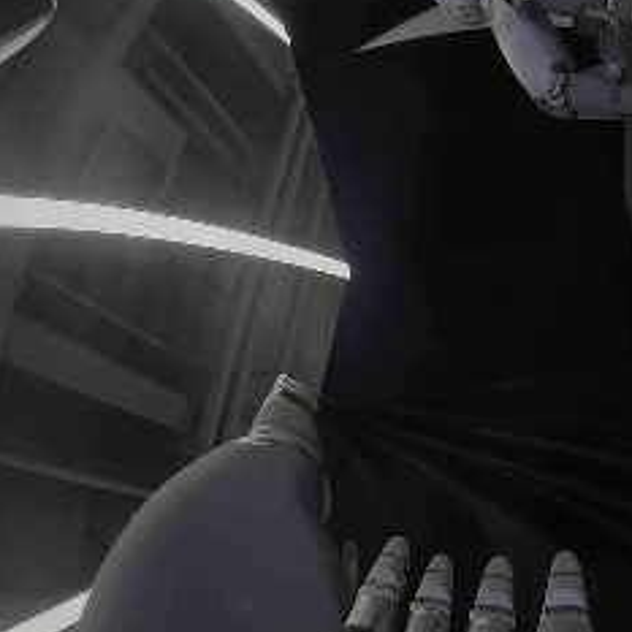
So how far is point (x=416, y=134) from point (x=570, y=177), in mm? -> approx. 543 mm
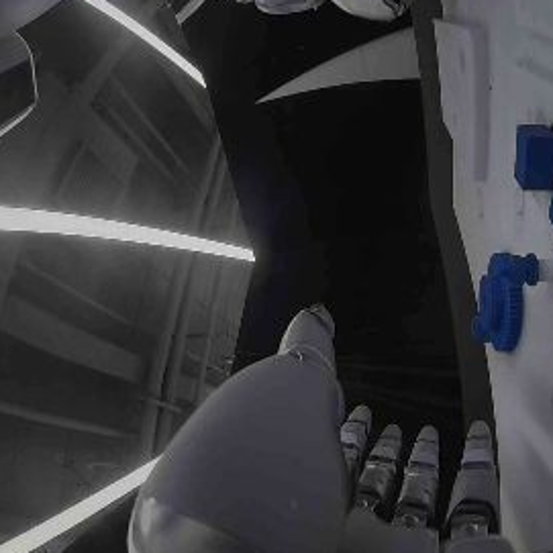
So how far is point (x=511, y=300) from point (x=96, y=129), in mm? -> approx. 3067 mm
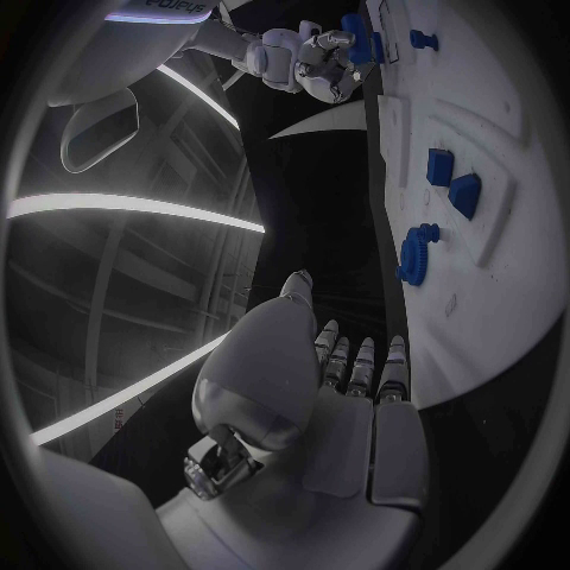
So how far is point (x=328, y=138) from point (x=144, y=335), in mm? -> approx. 2895 mm
